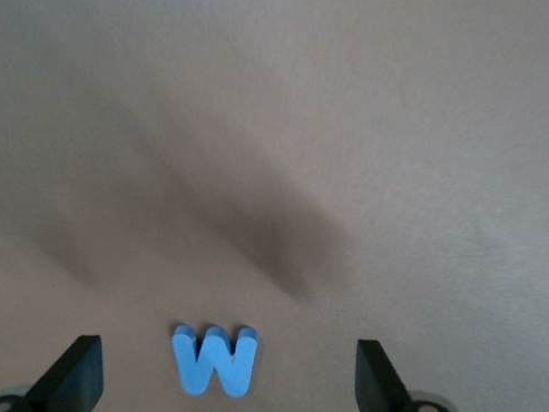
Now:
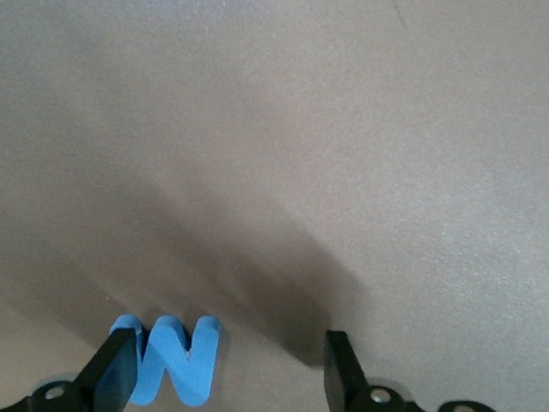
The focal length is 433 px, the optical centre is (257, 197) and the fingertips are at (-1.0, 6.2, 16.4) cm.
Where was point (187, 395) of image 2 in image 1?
[231, 389]
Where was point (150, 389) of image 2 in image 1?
[202, 382]
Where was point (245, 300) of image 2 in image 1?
[279, 310]
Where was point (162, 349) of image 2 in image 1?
[212, 352]
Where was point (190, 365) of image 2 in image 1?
[234, 365]
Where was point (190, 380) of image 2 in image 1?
[234, 377]
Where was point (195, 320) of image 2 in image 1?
[237, 331]
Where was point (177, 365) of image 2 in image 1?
[224, 365]
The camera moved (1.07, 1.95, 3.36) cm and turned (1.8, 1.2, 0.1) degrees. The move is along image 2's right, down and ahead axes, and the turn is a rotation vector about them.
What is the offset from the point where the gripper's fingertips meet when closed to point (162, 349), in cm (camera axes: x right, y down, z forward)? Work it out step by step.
In image 1: (212, 352)
Lens distortion: small
Corrected for the turn = (212, 352) rotated by (-1.8, -1.2, -0.1) degrees = (203, 368)
Parallax in x = 203 − 162 = 41 px
Pixels from centre = 203 − 257 = -54 px
Depth = (focal length × move right − pixels from centre × move ahead) ÷ parallax = (433 × 1.07 − (-54) × 3.36) ÷ 41 = (463.31 − (-181.44)) ÷ 41 = 644.75 ÷ 41 = 15.7 cm
Right of the camera = (x − centre x) × depth ÷ focal length = (162 − 257) × 15.7 ÷ 433 = -3.4 cm
Down from the camera = (y − centre y) × depth ÷ focal length = (349 − 197) × 15.7 ÷ 433 = 5.5 cm
Offset = (right, down, depth) − fingertips = (-3.4, 5.5, 15.7) − (-1.0, 6.2, 16.4) = (-2.4, -0.7, -0.7) cm
Would closing now pinch that exact spot? maybe
